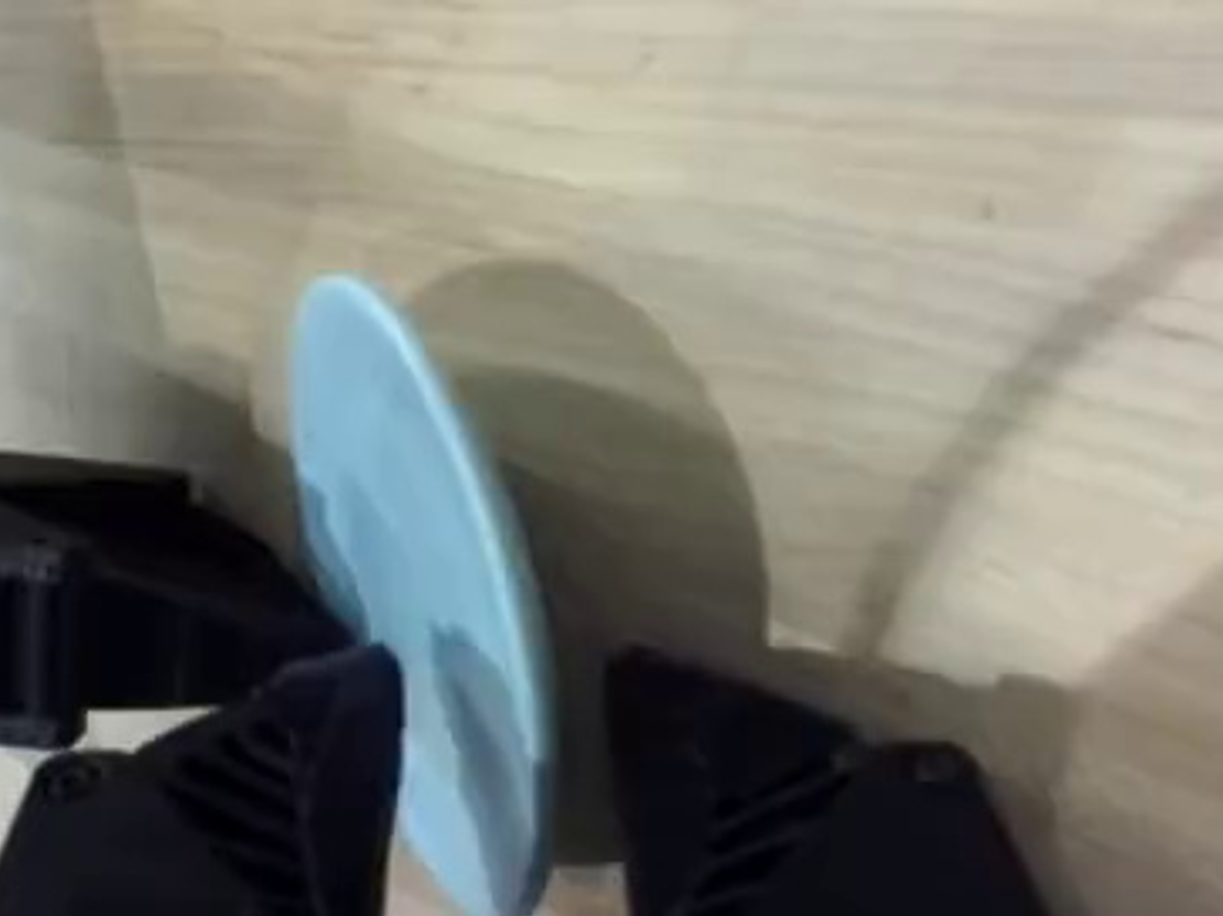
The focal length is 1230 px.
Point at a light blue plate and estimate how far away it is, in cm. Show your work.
Pixel: (416, 537)
Edge pixels: (325, 282), (536, 900)
Span in pixels = sqrt((536 - 325)^2 + (900 - 282)^2) = 653 px
Physical span: about 10.3 cm
Distance from the camera = focal length * physical span / span in pixels = 1230 * 10.3 / 653 = 19.4 cm
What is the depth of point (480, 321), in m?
0.229
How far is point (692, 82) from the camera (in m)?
0.193
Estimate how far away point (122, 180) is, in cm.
29.3
